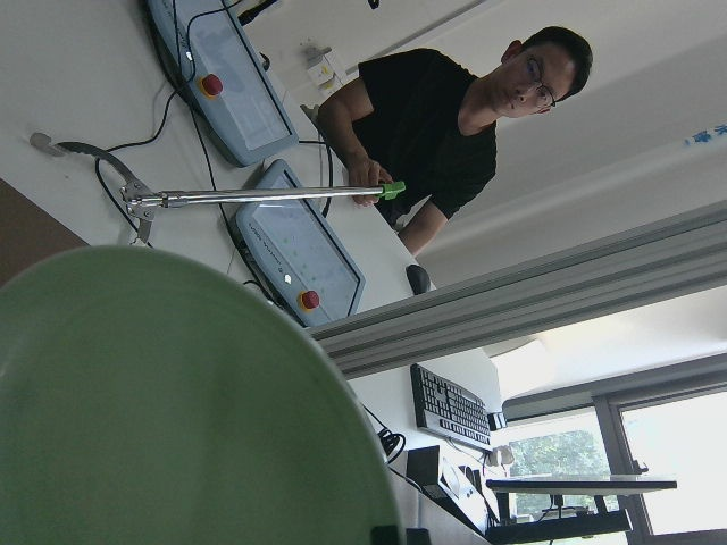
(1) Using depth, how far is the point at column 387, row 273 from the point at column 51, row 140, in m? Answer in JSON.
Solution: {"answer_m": 0.808}
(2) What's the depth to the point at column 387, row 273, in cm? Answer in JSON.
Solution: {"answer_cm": 124.9}
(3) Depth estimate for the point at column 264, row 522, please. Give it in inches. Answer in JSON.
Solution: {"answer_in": 7.8}
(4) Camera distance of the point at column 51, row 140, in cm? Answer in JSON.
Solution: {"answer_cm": 55.0}
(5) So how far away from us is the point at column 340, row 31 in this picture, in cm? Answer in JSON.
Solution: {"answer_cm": 218.7}
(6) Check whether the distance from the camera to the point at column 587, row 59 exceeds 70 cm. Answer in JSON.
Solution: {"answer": true}
